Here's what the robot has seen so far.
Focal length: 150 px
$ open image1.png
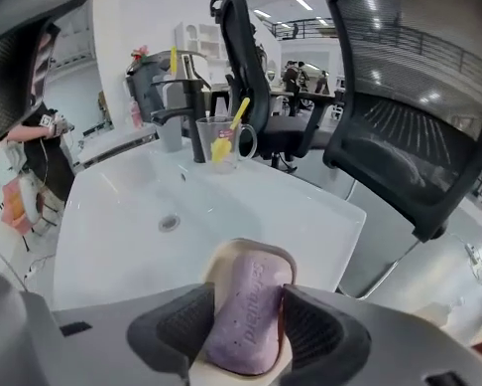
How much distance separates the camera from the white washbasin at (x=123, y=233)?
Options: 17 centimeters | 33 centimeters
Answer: 33 centimeters
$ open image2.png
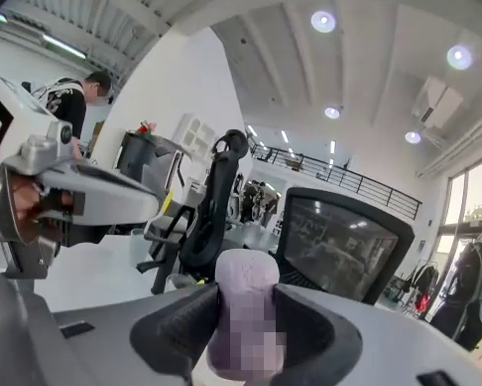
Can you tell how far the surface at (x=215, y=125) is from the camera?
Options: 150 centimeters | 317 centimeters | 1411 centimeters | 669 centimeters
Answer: 317 centimeters
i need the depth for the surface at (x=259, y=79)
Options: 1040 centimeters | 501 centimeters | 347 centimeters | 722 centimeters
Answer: 501 centimeters
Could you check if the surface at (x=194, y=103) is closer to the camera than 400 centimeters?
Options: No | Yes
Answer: Yes
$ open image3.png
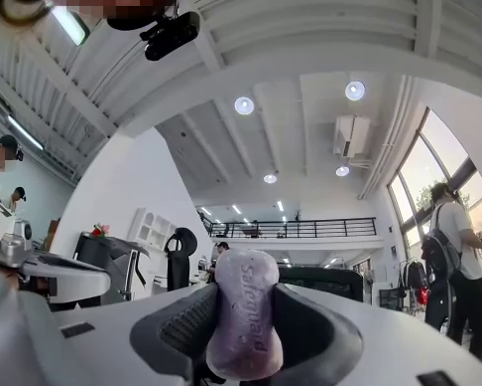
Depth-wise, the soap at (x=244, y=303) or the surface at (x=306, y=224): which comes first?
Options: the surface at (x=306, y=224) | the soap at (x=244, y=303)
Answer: the soap at (x=244, y=303)
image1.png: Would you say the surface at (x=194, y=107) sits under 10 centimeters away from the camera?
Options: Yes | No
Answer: No
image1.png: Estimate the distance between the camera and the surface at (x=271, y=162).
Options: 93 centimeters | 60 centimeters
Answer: 93 centimeters
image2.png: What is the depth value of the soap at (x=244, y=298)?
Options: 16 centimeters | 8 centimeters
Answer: 8 centimeters
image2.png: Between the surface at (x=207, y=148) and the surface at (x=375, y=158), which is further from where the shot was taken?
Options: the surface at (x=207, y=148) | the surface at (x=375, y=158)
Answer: the surface at (x=375, y=158)
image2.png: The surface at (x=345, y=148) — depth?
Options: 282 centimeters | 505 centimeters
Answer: 505 centimeters
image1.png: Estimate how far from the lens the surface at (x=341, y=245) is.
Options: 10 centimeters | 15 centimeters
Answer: 15 centimeters
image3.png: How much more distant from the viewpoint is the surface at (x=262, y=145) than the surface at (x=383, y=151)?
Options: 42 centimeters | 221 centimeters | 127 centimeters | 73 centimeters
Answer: 221 centimeters
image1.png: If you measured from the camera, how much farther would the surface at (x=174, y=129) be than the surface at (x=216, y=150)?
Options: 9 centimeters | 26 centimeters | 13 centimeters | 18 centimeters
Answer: 13 centimeters
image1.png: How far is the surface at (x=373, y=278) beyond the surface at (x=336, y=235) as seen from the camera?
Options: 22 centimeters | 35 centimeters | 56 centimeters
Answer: 35 centimeters
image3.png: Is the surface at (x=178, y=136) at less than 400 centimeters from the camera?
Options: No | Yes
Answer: No
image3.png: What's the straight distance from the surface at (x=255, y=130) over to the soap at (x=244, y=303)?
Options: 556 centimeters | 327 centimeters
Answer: 556 centimeters
